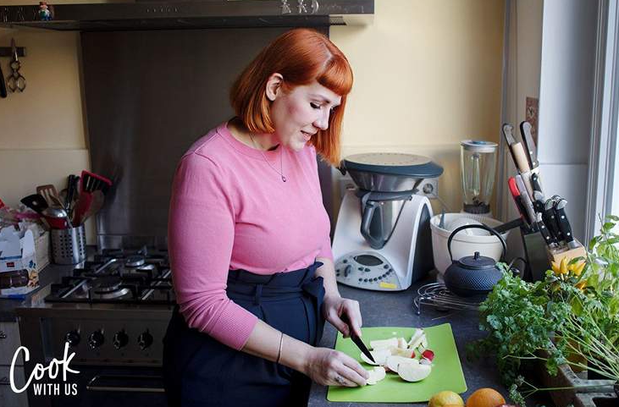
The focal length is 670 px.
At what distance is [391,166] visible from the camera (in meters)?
1.95

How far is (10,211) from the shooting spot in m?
2.32

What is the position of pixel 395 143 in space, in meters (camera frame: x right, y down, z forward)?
(0.29, -0.20, 2.27)

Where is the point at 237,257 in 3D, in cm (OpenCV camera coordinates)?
(-15, 11, 143)

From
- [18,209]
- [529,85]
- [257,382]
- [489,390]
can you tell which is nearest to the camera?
[489,390]

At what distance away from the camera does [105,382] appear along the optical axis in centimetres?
196

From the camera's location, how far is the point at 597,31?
66.7 inches

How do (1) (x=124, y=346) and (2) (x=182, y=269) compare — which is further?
(1) (x=124, y=346)

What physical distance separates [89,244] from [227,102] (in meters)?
0.73

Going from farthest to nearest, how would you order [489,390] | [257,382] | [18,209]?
1. [18,209]
2. [257,382]
3. [489,390]

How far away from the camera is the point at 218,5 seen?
1827 millimetres

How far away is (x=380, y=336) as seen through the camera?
1.56 m

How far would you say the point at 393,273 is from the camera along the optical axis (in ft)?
6.26

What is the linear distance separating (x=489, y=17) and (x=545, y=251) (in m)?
0.88

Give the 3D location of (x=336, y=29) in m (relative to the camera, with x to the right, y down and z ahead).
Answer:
(0.09, -0.57, 2.21)

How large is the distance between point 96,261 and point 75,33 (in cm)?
79

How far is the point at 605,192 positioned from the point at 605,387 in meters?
0.71

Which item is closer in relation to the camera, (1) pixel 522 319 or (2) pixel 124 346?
(1) pixel 522 319

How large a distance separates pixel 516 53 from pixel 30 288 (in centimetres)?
164

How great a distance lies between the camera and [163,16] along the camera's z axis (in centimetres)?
183

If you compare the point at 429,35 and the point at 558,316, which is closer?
the point at 558,316

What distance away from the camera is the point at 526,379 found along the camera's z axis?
1.35m

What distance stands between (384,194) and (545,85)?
1.75ft
